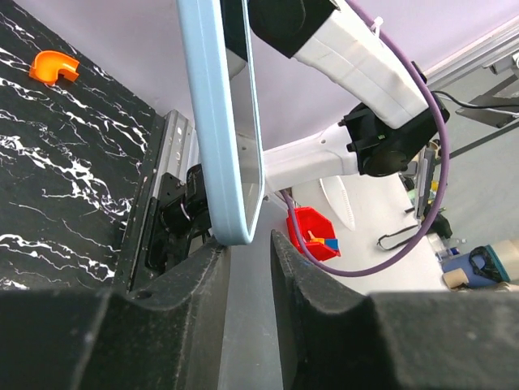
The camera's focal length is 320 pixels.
> How far does the TCP still need to travel forward to reach the level of the blue case at column 199, row 15?
0.5 inches.
